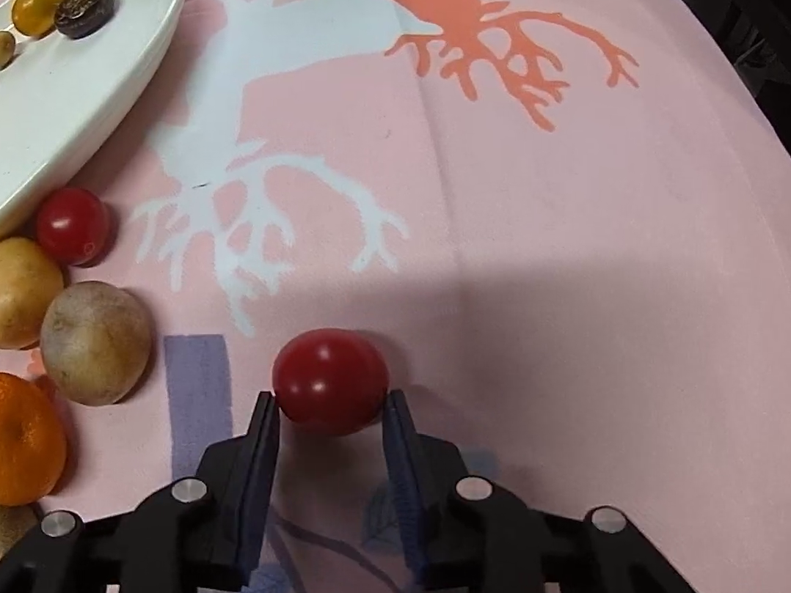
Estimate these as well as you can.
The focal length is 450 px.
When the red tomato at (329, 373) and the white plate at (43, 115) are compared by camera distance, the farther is the white plate.
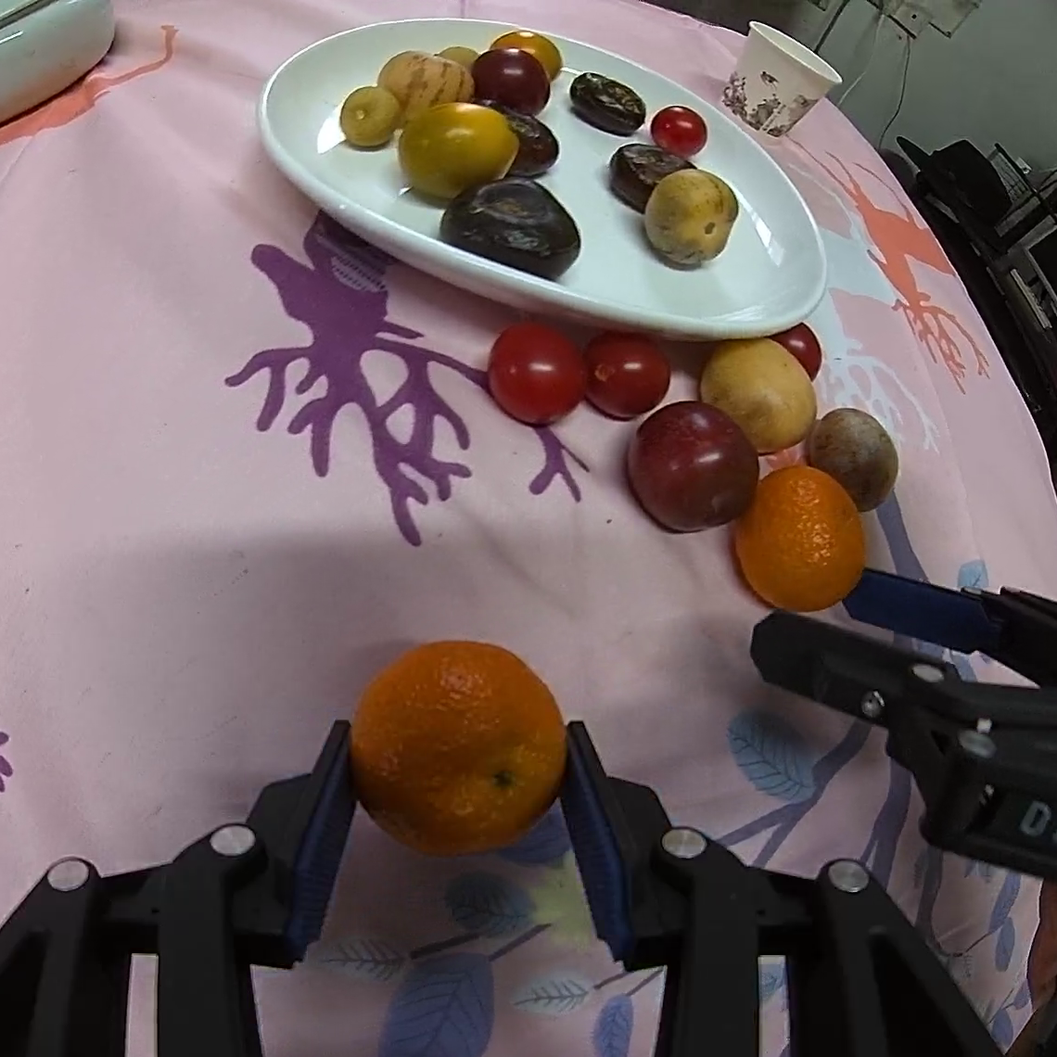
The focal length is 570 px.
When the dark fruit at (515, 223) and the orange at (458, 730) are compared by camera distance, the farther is the dark fruit.
